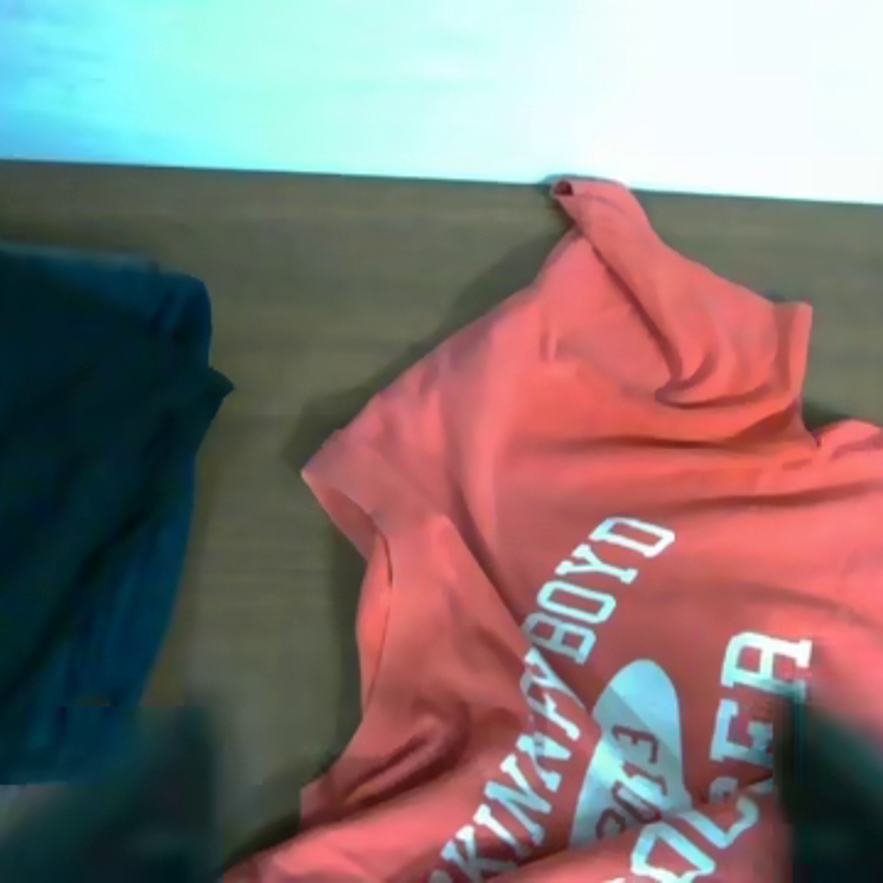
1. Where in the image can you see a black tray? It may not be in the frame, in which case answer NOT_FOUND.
NOT_FOUND
